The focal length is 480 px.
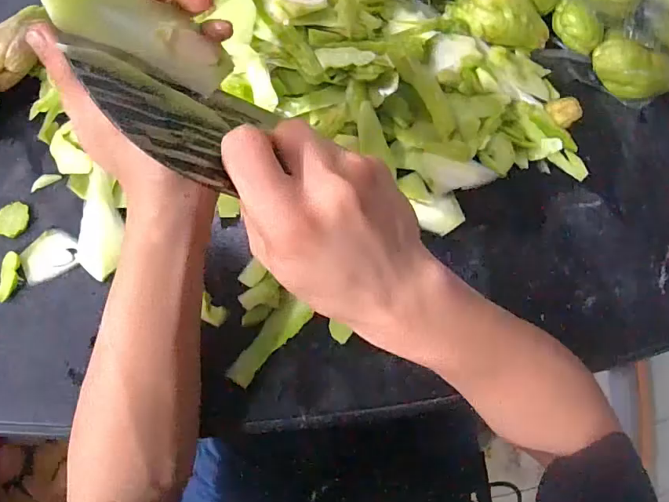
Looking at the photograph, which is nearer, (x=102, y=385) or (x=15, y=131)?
(x=102, y=385)

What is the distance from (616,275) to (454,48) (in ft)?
0.898

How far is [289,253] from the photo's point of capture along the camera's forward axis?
0.207 metres

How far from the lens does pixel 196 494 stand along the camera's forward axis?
430 millimetres

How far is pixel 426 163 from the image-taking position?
422 mm

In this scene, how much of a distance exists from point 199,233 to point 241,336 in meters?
0.123

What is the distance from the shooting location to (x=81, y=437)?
0.251 metres

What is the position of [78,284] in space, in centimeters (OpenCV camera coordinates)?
(-20.2, 2.8, 34.3)

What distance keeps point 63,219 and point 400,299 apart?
286 mm

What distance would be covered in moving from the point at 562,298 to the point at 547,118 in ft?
0.639

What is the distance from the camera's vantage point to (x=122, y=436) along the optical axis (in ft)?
0.809

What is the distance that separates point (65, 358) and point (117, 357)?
118mm

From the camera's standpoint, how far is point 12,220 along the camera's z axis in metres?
0.341

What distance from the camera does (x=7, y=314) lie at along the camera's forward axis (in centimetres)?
32.1

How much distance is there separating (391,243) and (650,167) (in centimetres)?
45.1

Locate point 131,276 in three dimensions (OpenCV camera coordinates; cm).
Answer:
(-10.5, 1.4, 23.5)

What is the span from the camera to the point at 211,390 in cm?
34.6

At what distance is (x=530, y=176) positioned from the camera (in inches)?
17.51

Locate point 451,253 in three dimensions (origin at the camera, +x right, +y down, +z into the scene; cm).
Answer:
(10.1, 0.2, 40.5)
